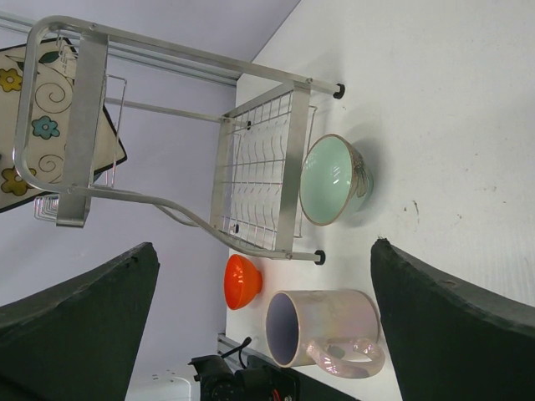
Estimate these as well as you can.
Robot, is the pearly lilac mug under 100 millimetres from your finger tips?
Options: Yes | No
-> No
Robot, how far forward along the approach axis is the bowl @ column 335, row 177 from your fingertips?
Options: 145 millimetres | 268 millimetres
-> 268 millimetres
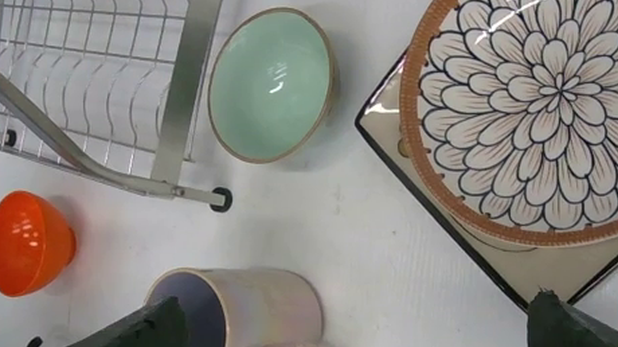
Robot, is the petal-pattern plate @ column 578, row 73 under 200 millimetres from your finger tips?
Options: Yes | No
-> No
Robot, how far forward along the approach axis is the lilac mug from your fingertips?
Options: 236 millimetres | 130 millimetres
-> 130 millimetres
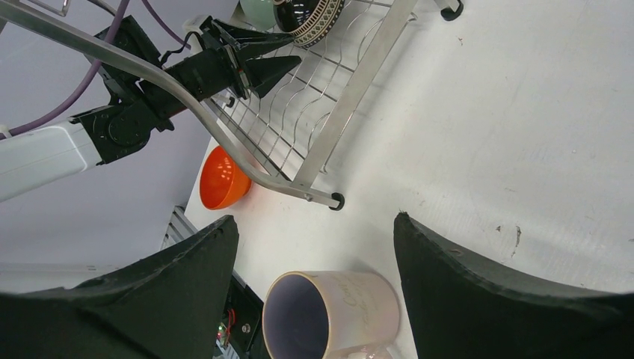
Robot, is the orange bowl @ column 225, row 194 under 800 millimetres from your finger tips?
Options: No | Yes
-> Yes
